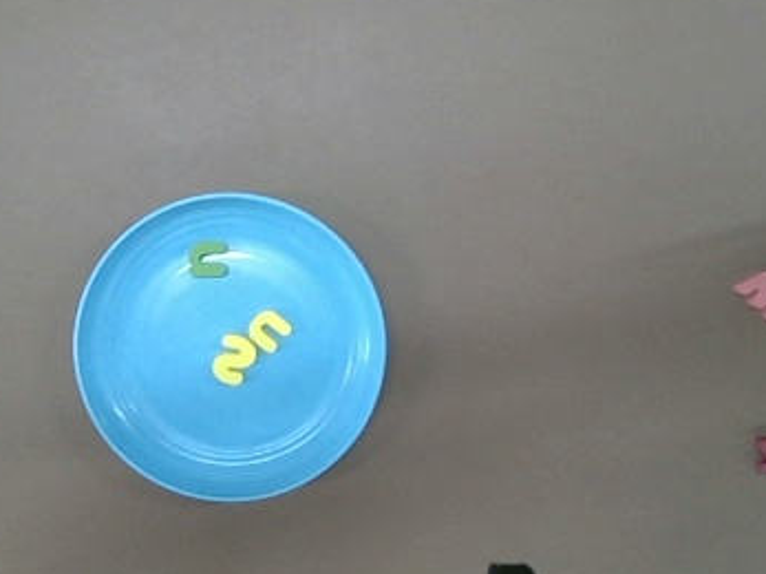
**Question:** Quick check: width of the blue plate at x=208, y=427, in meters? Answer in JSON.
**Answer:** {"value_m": 0.20}

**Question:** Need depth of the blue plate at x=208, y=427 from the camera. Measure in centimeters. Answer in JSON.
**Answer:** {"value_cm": 56}

